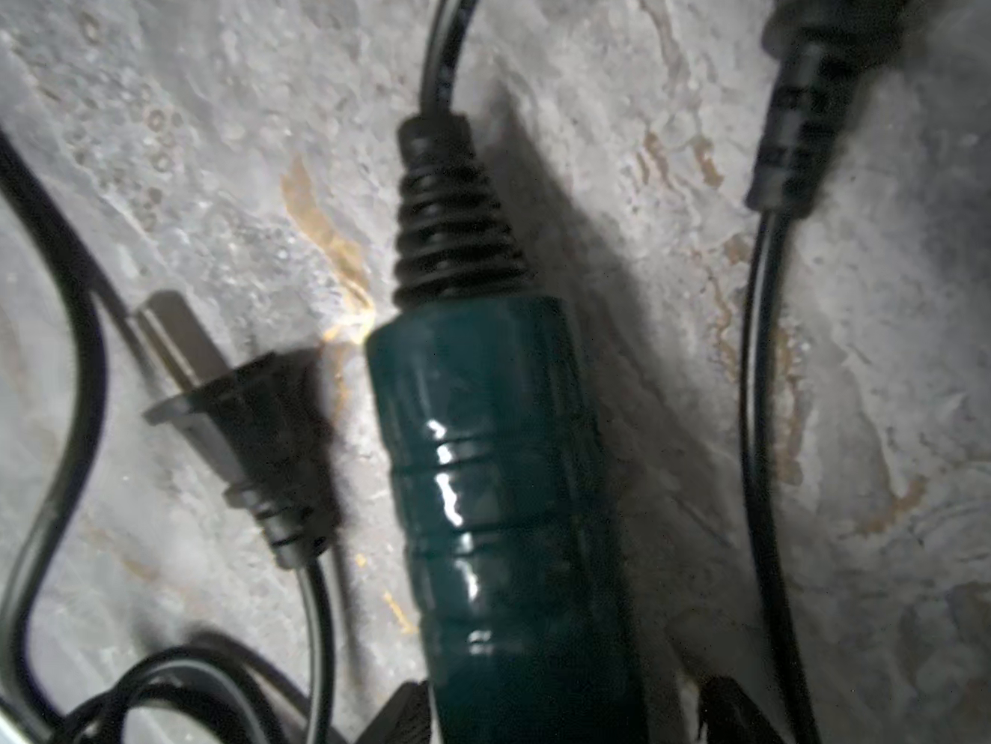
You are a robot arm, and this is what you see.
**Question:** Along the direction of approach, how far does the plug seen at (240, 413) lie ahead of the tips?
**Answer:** Approx. 0.8in.

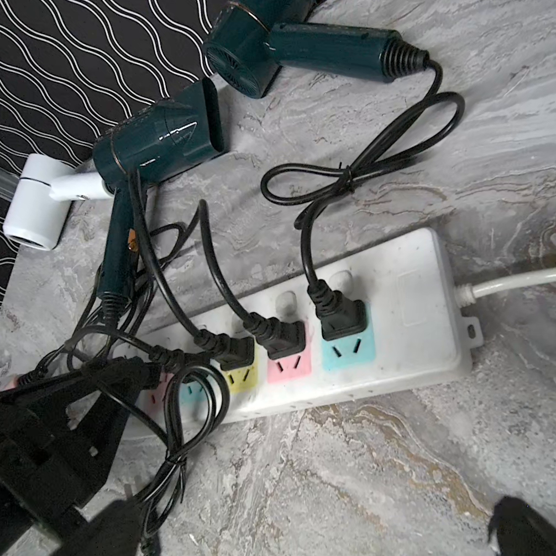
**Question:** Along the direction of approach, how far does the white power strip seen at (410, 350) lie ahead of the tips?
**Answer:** Approx. 4.1in.

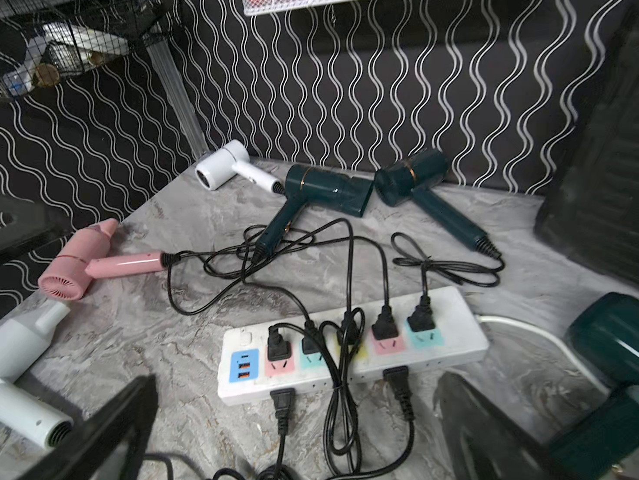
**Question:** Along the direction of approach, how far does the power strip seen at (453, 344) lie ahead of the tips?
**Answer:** Approx. 6.6in.

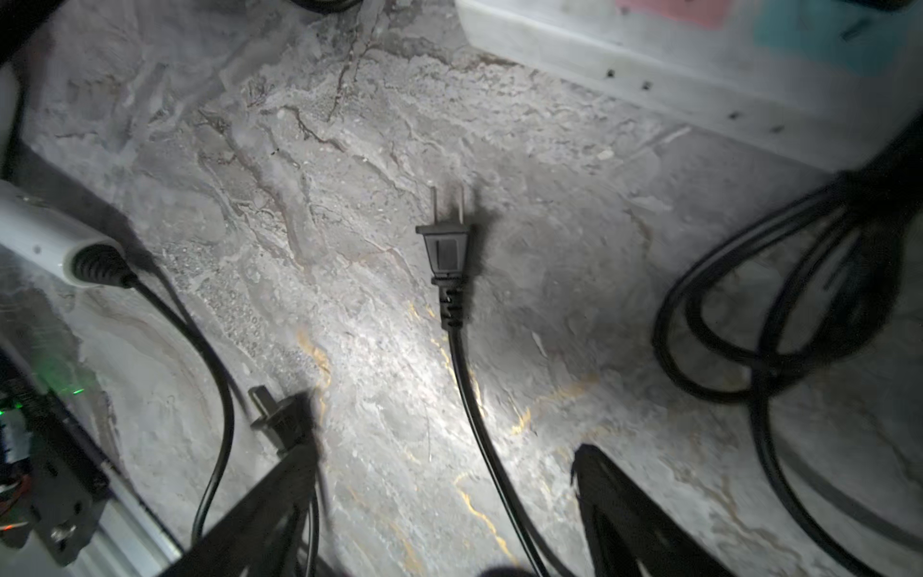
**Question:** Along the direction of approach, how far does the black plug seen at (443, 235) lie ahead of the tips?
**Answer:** Approx. 2.8in.

